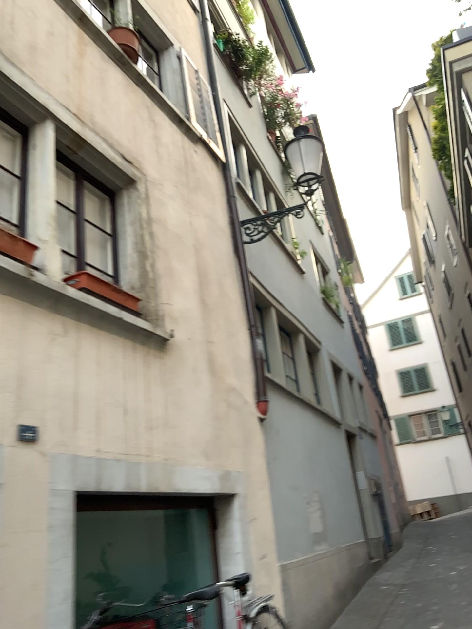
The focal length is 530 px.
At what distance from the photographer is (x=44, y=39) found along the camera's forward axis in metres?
3.74

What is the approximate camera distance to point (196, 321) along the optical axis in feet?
14.7

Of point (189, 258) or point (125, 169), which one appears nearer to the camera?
point (125, 169)

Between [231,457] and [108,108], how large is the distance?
119 inches

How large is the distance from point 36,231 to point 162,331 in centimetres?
114

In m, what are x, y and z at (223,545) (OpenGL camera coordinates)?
(-0.10, -1.81, -4.10)

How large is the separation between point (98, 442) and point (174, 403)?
87 cm

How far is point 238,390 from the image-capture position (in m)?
4.84

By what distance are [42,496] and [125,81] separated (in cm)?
369

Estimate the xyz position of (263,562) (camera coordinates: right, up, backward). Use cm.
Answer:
(21, -200, -422)

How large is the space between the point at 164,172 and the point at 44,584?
3.60 m

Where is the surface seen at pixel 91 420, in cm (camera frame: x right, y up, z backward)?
(-84, -62, -303)

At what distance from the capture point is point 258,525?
4324mm

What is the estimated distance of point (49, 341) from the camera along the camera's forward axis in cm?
289

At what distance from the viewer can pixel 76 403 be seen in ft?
9.71

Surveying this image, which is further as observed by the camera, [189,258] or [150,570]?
[189,258]

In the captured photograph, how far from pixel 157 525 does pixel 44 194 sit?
107 inches

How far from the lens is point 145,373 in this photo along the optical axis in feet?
11.9

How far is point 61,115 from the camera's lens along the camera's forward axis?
3572 mm

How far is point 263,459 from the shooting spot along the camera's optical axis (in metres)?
4.86
